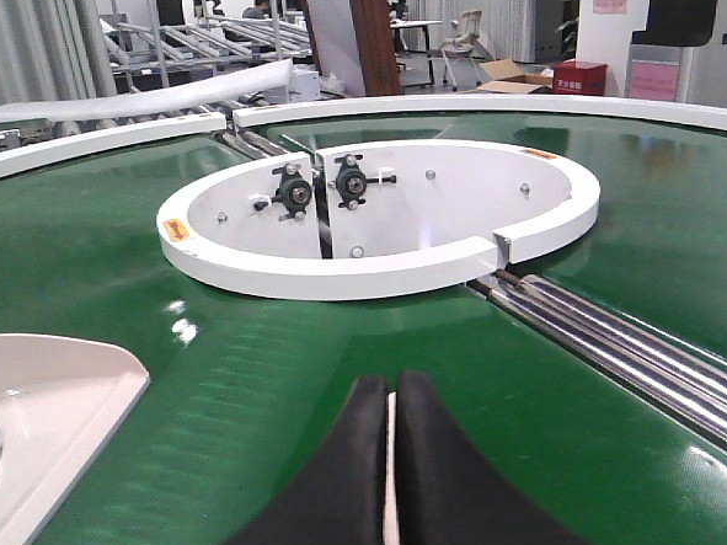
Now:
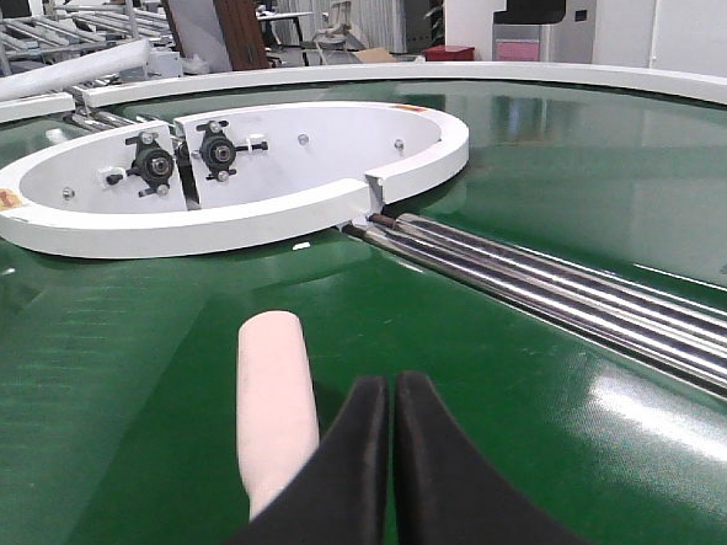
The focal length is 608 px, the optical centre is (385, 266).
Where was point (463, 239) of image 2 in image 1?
[588, 310]
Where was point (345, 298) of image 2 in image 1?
[470, 364]
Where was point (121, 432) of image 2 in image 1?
[275, 475]
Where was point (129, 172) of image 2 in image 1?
[273, 200]
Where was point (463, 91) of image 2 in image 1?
[593, 127]
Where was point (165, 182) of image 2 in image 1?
[302, 209]
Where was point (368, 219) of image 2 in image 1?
[492, 274]
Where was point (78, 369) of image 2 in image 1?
[238, 406]
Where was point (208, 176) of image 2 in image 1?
[340, 204]
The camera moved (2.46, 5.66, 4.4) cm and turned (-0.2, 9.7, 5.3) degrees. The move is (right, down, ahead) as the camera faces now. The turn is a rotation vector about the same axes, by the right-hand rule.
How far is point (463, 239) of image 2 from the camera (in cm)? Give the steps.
Same point in image 1: (588, 310)
Lens distortion: small
With the camera's turn undone = (588, 310) rotated by (0.2, -9.7, -5.3) degrees = (482, 293)
Disparity in y = 293 - 239 = 54 px
Pixels from centre = 293 - 266 = 27 px
Depth = (focal length × move down - pixels from centre × move ahead) / disparity = (608 × 5.66 - 27 × 4.4) / 54 = (3441.28 - 118.8) / 54 = 3322.48 / 54 = 61.5 cm
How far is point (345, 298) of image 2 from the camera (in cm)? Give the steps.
Same point in image 1: (470, 364)
Lens distortion: small
With the camera's turn undone = (470, 364) rotated by (0.2, -9.7, -5.3) degrees = (375, 357)
Disparity in y = 357 - 298 = 59 px
Pixels from centre = 357 - 266 = 91 px
Depth = (focal length × move down - pixels from centre × move ahead) / disparity = (608 × 5.66 - 91 × 4.4) / 59 = (3441.28 - 400.4) / 59 = 3040.88 / 59 = 51.5 cm
